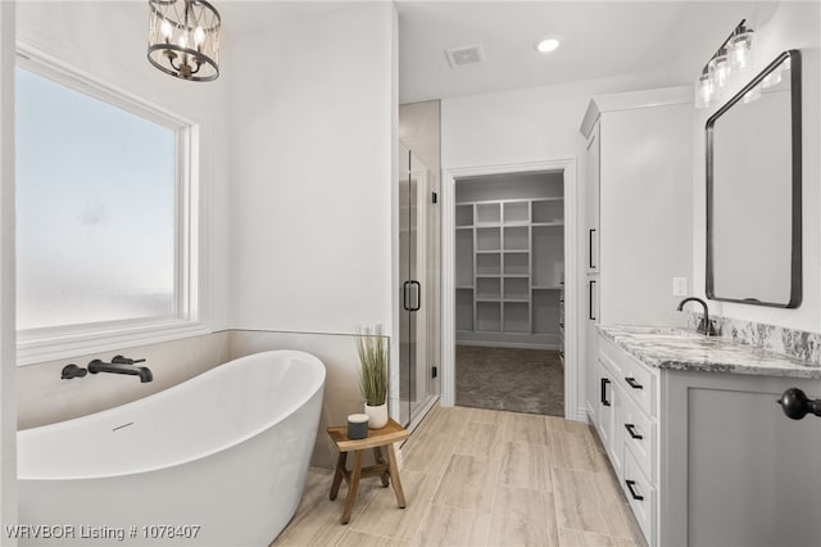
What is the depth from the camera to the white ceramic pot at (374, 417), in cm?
212.9
